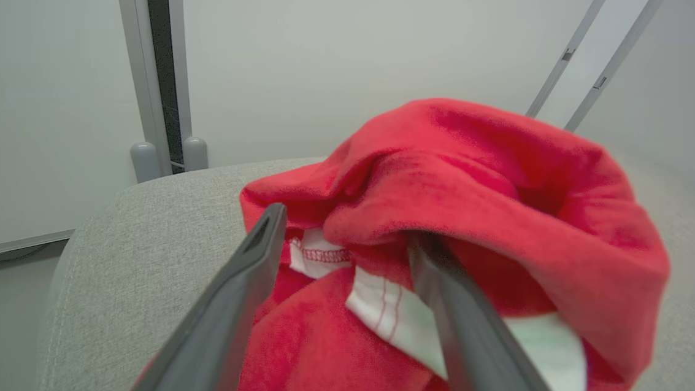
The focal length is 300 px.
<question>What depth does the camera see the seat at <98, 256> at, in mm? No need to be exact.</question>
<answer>221 mm</answer>
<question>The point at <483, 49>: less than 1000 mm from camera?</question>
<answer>Yes</answer>
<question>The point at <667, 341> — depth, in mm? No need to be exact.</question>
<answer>226 mm</answer>
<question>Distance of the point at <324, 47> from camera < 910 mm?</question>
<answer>Yes</answer>
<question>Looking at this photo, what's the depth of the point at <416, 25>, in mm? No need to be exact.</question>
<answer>599 mm</answer>
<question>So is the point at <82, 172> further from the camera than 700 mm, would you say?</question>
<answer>No</answer>
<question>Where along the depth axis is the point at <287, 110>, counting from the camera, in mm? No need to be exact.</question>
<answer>596 mm</answer>
